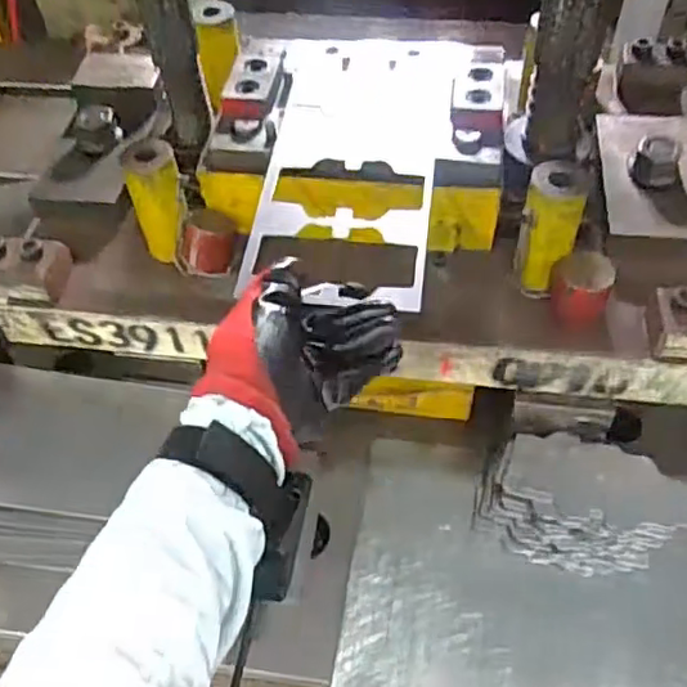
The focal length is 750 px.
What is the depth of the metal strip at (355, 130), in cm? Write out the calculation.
Endpoints: (437, 43), (403, 312)
Real span: about 20.4 cm
Span in pixels = sqrt((437 - 403)^2 + (312 - 43)^2) = 271 px
Distance from the camera = focal length * real span / span in pixels = 750 * 20.4 / 271 = 56.5 cm
